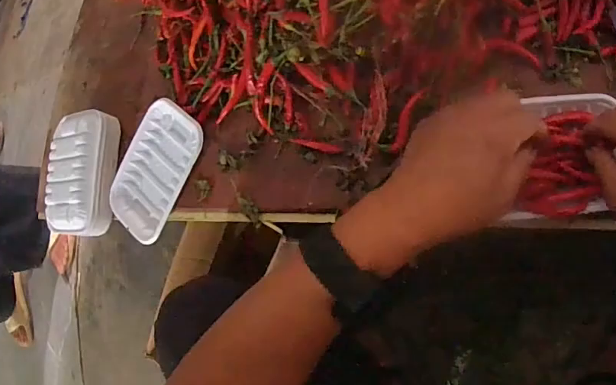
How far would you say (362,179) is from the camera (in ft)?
1.298

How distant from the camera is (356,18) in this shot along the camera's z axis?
1.208ft

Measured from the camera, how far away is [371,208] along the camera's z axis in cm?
28.9

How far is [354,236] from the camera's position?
0.284 m

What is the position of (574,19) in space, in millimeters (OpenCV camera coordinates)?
(213, -155, 333)

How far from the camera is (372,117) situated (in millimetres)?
386

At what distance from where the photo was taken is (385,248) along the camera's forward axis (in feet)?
0.900

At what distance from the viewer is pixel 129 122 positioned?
53.5cm

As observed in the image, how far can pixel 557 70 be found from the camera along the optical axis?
0.343 meters

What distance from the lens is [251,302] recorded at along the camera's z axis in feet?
0.942
